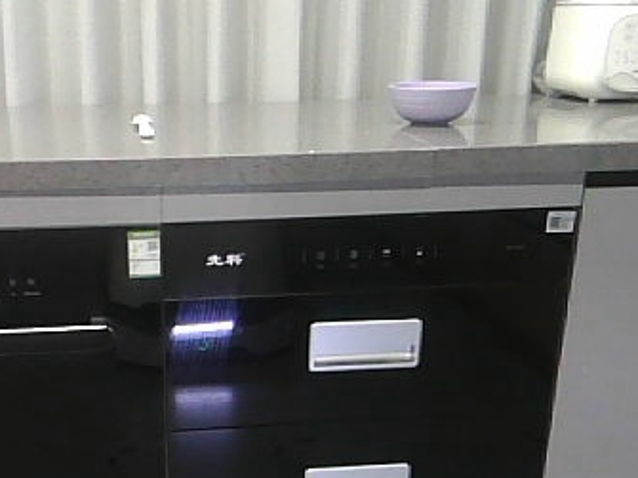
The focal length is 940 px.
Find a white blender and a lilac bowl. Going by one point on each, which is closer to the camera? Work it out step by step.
White blender: pixel (616, 27), depth: about 163.9 cm
Lilac bowl: pixel (431, 99), depth: about 142.1 cm
Comparison: 142.1 < 163.9
Closer to the camera: lilac bowl
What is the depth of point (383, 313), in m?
1.359
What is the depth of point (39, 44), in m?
1.816
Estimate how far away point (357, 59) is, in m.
1.823
